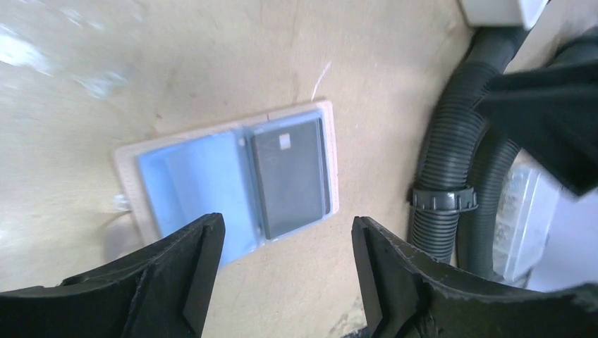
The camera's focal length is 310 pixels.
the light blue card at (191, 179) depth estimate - 20.2cm.
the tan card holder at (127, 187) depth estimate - 18.3cm.
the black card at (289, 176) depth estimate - 23.7cm.
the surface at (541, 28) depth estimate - 44.8cm.
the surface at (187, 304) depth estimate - 10.1cm.
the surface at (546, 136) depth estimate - 18.6cm.
